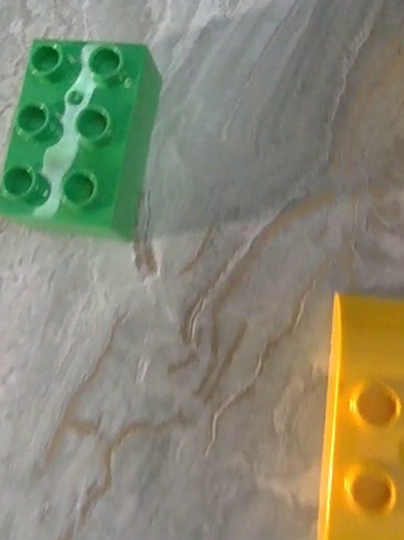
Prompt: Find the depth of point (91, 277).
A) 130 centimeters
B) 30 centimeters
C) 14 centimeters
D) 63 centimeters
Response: C)

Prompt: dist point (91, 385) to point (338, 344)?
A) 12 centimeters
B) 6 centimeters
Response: B)

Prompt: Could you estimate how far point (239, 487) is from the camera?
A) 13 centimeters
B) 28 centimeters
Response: A)

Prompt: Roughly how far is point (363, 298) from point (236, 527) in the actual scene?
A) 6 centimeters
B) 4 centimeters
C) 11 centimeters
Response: A)

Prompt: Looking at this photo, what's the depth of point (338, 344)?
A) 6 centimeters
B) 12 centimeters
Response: B)

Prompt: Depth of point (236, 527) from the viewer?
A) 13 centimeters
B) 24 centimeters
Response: A)

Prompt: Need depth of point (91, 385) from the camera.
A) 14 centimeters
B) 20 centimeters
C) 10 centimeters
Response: A)

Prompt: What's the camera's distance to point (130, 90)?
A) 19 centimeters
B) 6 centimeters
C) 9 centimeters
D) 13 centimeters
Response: D)

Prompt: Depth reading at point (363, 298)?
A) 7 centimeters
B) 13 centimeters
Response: B)

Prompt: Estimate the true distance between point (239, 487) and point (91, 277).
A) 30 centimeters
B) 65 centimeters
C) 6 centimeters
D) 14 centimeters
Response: C)

